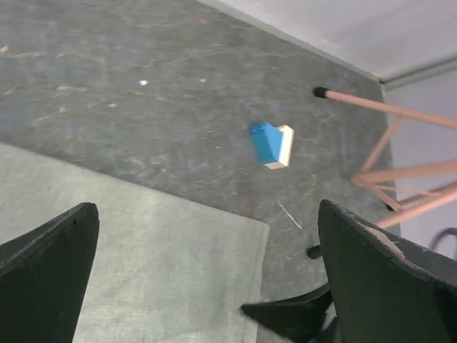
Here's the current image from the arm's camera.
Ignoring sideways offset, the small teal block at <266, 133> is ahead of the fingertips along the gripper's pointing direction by 0.31m.
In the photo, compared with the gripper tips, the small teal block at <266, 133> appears higher.
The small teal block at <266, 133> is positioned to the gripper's right.
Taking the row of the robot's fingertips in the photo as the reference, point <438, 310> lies below it.
